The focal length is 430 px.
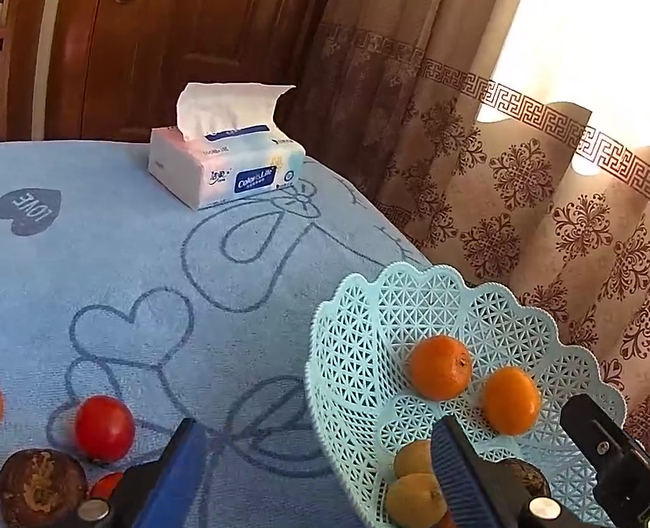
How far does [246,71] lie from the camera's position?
4.042 ft

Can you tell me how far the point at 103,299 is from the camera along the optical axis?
23.4cm

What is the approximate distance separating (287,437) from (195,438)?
114 mm

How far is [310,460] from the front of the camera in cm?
19.4

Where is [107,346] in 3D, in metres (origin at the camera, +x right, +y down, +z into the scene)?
(-0.119, 0.042, 0.209)

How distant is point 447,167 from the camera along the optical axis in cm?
82.4

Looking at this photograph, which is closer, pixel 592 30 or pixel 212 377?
pixel 212 377

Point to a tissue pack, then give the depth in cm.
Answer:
[226, 168], 35.4 cm

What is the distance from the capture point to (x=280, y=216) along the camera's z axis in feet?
1.252

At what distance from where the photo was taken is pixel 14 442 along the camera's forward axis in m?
0.145

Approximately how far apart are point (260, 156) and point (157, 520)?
1.128ft

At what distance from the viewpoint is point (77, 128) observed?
113.8 centimetres

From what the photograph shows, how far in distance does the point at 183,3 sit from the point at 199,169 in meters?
1.049

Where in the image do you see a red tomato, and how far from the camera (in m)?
(105, 429), 0.151 m

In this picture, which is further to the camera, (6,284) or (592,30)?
(592,30)

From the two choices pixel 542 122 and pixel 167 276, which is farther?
pixel 542 122

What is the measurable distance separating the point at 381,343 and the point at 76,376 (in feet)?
0.579

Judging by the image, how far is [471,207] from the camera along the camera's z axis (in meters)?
0.791

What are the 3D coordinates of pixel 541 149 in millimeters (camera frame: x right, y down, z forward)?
(405, -227, 715)

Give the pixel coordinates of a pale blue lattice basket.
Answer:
[358,342]
